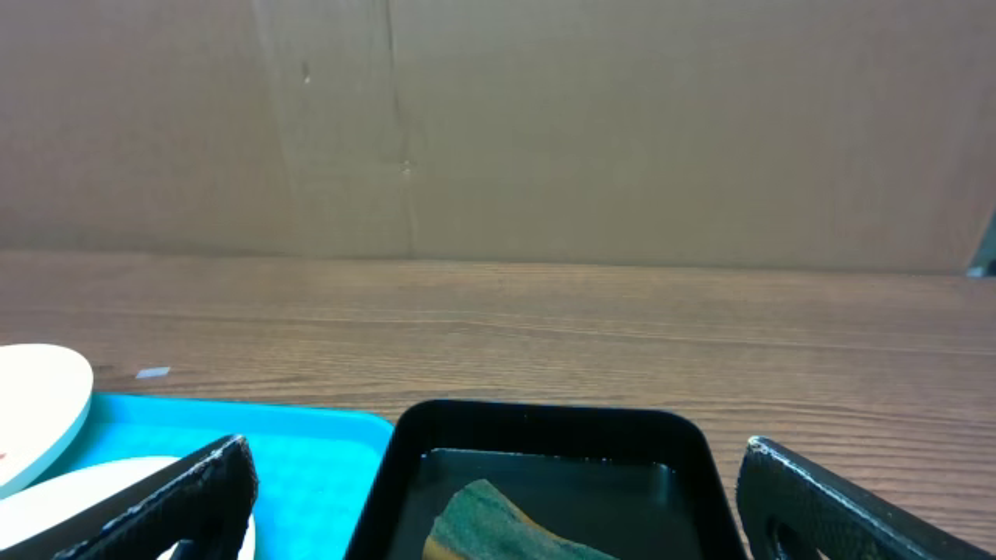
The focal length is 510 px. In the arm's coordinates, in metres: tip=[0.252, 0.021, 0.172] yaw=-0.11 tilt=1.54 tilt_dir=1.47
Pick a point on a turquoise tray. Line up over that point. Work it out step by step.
Turquoise tray: at (316, 445)
Spot straight below the gripper: below the picture
Gap right in the picture ≈ -0.129 m
Gap up in the picture ≈ 0.193 m
Picture right, in the arm's axes = (cos(yaw), sin(yaw)) = (cos(-0.11), sin(-0.11)) = (0.994, -0.110)
Picture up, in the arm's axes = (-sin(yaw), cos(yaw)) = (0.110, 0.994)
Move = gap right × picture right + gap up × picture up = -0.129 × (0.994, -0.110) + 0.193 × (0.110, 0.994) = (-0.107, 0.206) m
Target = tip + move = (0.252, 0.021) + (-0.107, 0.206) = (0.145, 0.227) m
Distance to move = √((-0.107)² + 0.206²) = 0.232 m
Already lined up (within 0.02 m)? 0.232 ≥ 0.02, so no
